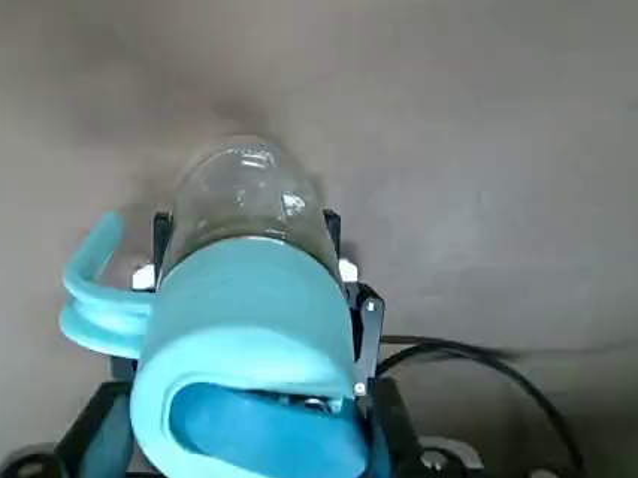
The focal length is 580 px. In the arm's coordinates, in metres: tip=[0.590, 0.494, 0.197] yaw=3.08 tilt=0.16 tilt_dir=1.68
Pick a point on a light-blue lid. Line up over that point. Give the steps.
Light-blue lid: at (242, 342)
Where the gripper would land: (251, 396)
Error right in the picture ≈ -0.001 m
Error up in the picture ≈ 0.025 m
Picture right, in the arm's axes = (cos(yaw), sin(yaw)) = (cos(3.08), sin(3.08)) = (-0.998, 0.062)
Picture up, in the arm's axes = (-sin(yaw), cos(yaw)) = (-0.062, -0.998)
Move = error right × picture right + error up × picture up = -0.001 × (-0.998, 0.062) + 0.025 × (-0.062, -0.998) = (-0.001, -0.025) m
Target = tip + move = (0.590, 0.494) + (-0.001, -0.025) = (0.589, 0.469) m
Distance to move = √((-0.001)² + (-0.025)²) = 0.025 m
Lined up to begin with (within 0.02 m)? 0.025 ≥ 0.02, so no
